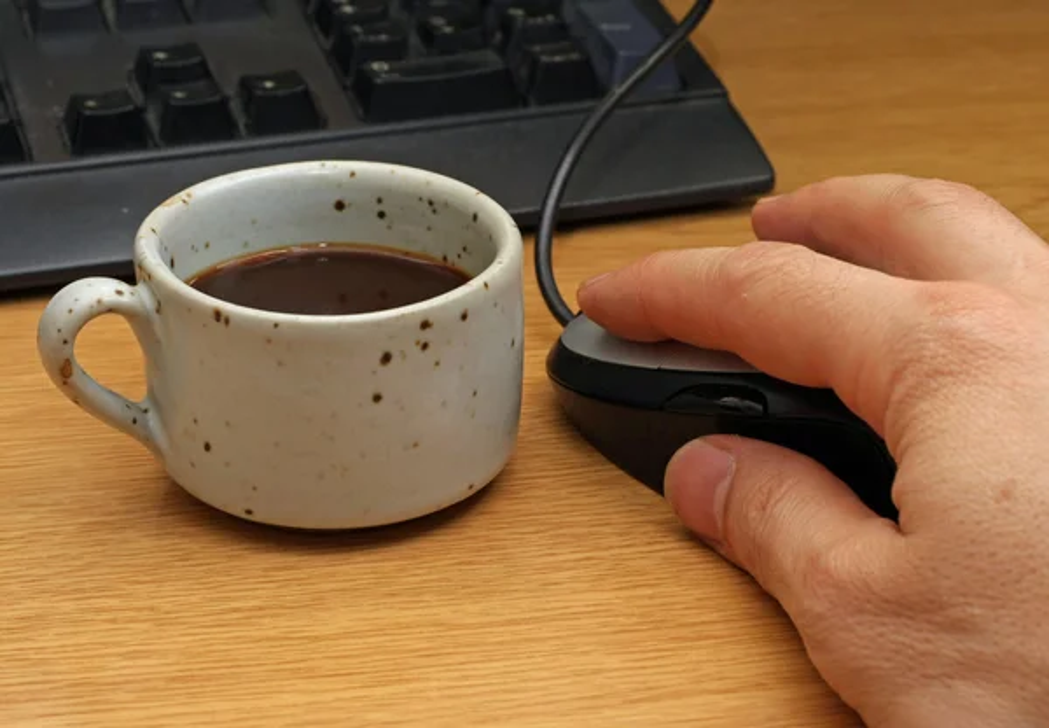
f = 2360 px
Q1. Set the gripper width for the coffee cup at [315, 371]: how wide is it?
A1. 7.6 centimeters.

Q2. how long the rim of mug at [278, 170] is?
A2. 8.2 centimeters.

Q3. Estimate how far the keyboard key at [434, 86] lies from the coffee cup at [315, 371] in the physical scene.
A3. 18.2 centimeters.

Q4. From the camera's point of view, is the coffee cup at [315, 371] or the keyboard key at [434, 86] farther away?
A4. The keyboard key.

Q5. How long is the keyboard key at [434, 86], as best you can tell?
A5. 4.4 centimeters.

